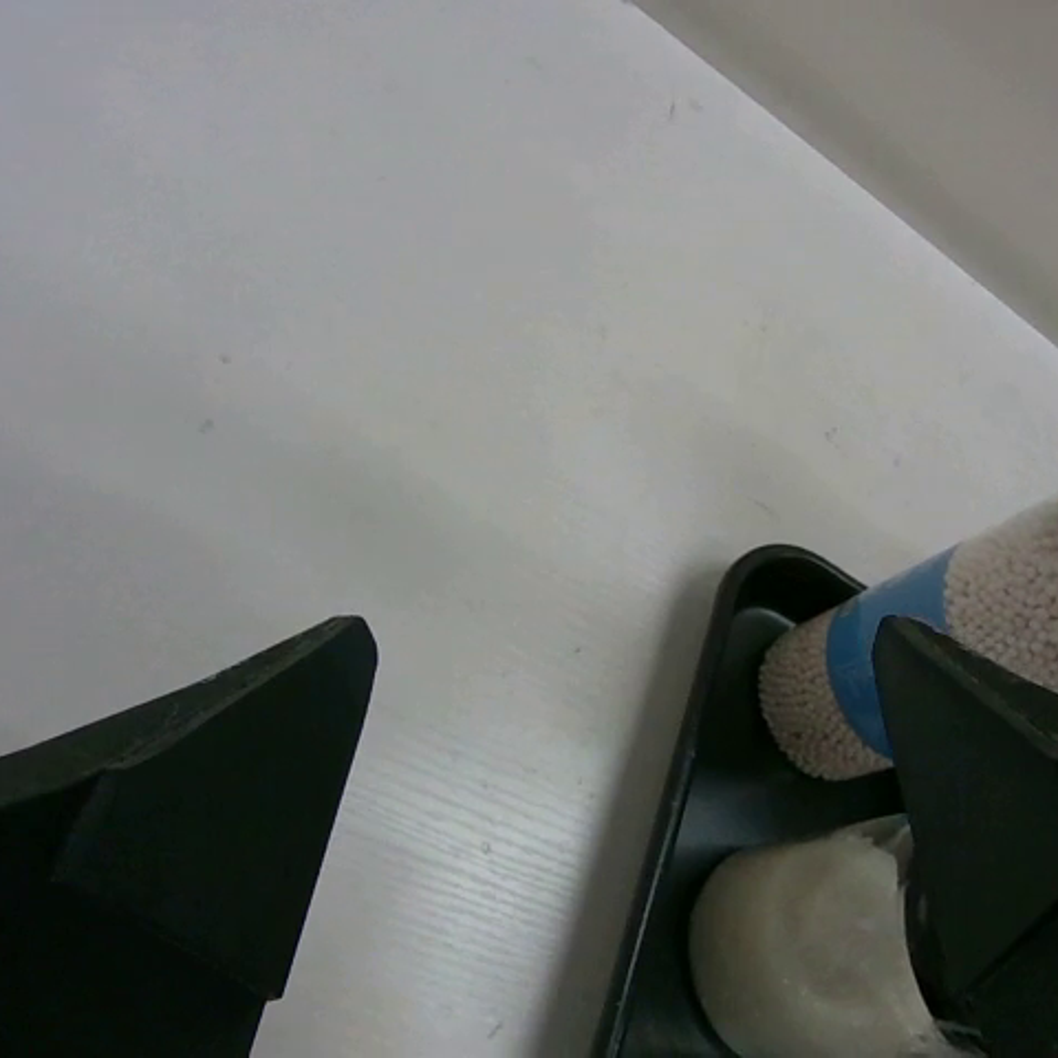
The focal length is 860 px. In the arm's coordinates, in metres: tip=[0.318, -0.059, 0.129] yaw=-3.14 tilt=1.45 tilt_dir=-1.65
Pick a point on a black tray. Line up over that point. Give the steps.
Black tray: at (735, 794)
Spot straight below the gripper: (398, 789)
Error right in the picture ≈ 0.114 m
Error up in the picture ≈ 0.015 m
Picture right, in the arm's axes = (cos(yaw), sin(yaw)) = (cos(-3.14), sin(-3.14)) = (-1.000, -0.002)
Picture up, in the arm's axes = (-sin(yaw), cos(yaw)) = (0.002, -1.000)
Move = error right * picture right + error up * picture up = 0.114 * (-1.000, -0.002) + 0.015 * (0.002, -1.000) = (-0.114, -0.015) m
Target = tip + move = (0.318, -0.059) + (-0.114, -0.015) = (0.204, -0.074) m
Length of the move = sqrt((-0.114)^2 + (-0.015)^2) = 0.115 m
Already lined up (within 0.02 m)? 0.115 >= 0.02, so no
